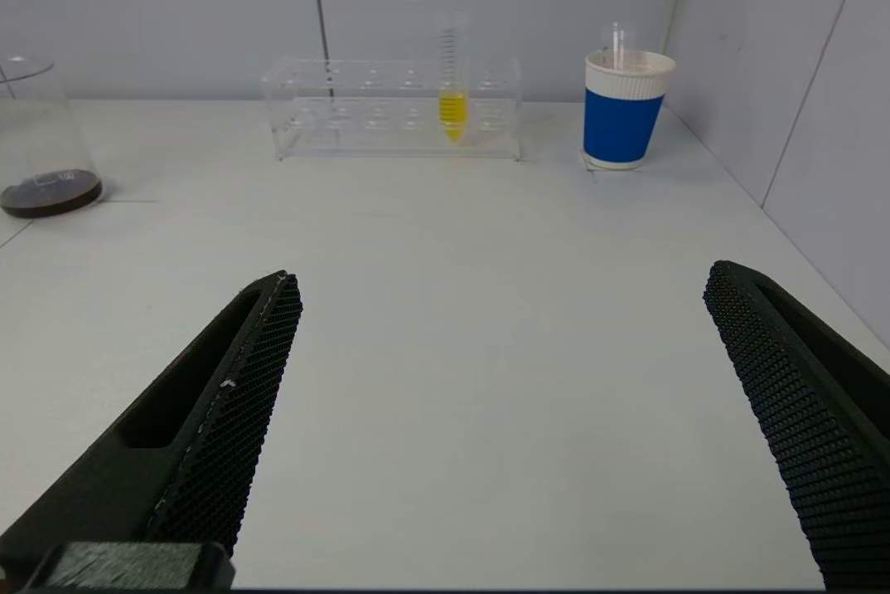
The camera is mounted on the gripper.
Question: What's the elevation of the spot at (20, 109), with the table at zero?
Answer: Its height is 0.08 m.

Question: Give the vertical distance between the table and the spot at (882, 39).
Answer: Its height is 0.14 m.

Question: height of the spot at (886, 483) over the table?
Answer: It's 0.15 m up.

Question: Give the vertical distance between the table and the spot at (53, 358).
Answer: Its height is 0.00 m.

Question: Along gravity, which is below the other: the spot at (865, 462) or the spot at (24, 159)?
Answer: The spot at (24, 159) is lower.

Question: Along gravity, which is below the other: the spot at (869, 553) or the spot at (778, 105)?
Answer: It's the spot at (778, 105).

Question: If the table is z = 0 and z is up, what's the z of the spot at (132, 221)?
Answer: Its height is 0.00 m.

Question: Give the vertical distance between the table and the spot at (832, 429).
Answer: It's 0.15 m up.

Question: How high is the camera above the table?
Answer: The camera is at 0.22 m.

